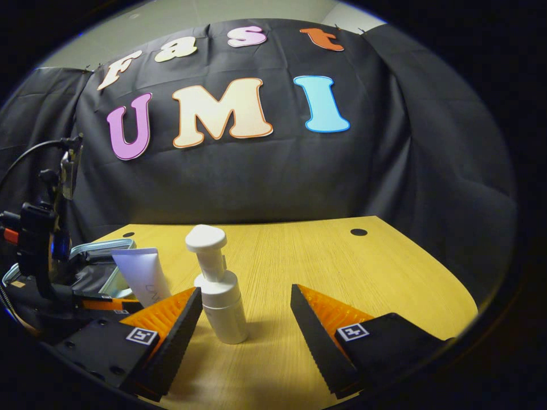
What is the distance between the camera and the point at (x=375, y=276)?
12.0 inches
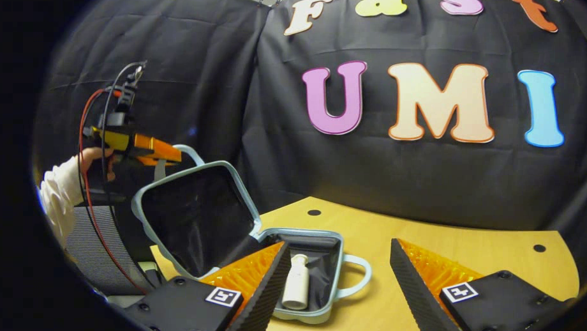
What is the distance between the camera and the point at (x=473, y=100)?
17.0 inches
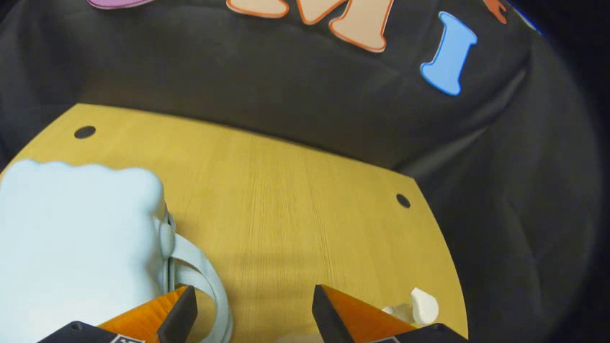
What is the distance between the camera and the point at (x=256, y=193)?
16.5 inches
